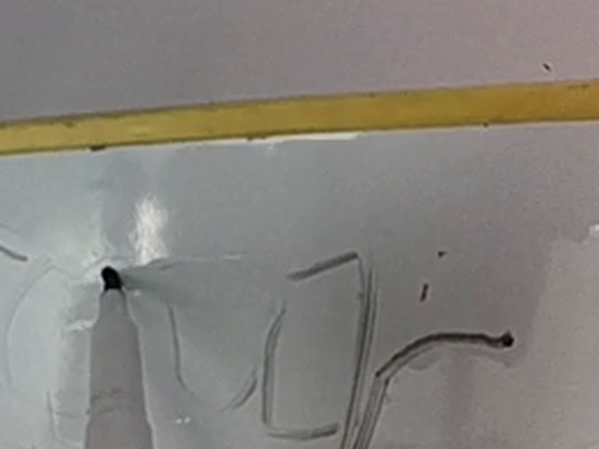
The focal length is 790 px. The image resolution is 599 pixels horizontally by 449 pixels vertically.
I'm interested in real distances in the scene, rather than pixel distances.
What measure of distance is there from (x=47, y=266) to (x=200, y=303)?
2.9 cm

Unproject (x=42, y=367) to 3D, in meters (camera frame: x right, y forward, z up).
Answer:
(-0.049, 0.145, -0.028)

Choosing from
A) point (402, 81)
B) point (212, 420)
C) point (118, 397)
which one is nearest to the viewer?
point (118, 397)

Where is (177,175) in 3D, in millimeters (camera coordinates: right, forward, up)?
(-20, 128, 8)

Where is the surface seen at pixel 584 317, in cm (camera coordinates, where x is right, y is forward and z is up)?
(4.8, 12.7, -1.5)

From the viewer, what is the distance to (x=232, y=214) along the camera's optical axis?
12.9cm

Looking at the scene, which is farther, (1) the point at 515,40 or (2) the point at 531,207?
(1) the point at 515,40

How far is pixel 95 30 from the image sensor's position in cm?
49.3

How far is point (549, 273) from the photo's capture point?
0.12 m

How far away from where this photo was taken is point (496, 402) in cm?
13.3

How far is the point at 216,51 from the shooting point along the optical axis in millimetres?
457

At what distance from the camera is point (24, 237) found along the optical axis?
0.14 meters

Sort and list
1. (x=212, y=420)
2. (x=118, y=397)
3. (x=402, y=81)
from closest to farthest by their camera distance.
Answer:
1. (x=118, y=397)
2. (x=212, y=420)
3. (x=402, y=81)

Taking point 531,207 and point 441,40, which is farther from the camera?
point 441,40

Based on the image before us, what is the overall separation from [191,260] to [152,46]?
0.36 meters

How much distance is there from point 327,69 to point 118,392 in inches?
13.27

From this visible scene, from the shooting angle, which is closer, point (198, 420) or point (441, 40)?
point (198, 420)

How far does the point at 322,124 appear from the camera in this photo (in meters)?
0.12

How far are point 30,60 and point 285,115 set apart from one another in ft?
1.34

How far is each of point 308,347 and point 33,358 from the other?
53 millimetres

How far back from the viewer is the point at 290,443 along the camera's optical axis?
0.463 feet

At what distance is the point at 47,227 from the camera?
13.5cm

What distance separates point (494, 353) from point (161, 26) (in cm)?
40.2
